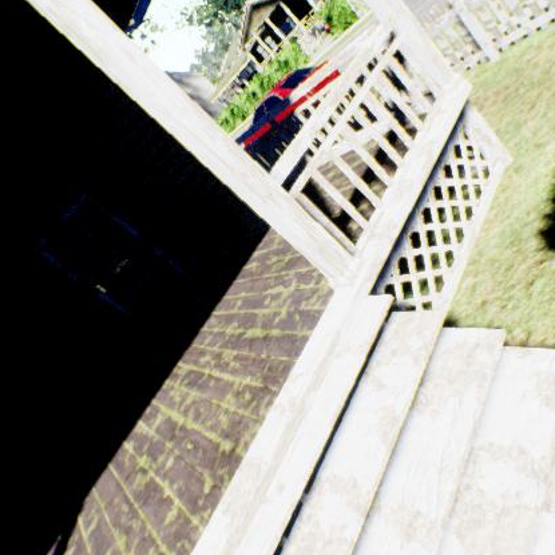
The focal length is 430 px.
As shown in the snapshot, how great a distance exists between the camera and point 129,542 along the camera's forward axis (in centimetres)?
348

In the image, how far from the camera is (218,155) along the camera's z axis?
2.81m

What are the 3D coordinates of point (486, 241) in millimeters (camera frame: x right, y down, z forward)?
(2032, -365, 4130)

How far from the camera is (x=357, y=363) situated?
280 cm

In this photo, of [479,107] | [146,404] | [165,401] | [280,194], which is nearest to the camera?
[280,194]

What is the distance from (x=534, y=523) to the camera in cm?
210

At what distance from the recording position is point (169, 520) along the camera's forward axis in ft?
10.7

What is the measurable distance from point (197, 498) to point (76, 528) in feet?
6.66

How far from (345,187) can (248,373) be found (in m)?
2.46

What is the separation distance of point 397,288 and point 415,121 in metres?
1.65

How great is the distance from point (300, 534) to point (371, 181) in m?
3.30

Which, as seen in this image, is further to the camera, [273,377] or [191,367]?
[191,367]

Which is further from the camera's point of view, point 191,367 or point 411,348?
point 191,367

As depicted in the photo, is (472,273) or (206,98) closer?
(472,273)

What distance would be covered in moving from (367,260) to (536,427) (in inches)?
60.7

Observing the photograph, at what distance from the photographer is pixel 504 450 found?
2.39 metres

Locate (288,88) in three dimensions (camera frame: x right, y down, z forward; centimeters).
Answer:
(34, -606, 1327)

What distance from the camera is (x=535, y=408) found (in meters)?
2.40

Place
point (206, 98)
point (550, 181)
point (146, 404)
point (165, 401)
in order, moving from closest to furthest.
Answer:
point (550, 181) → point (165, 401) → point (146, 404) → point (206, 98)

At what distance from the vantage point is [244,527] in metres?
2.58

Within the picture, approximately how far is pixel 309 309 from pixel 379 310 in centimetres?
85

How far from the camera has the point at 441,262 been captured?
3.99 m

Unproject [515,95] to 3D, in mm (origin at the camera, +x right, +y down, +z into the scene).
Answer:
(3145, -2417, 5459)
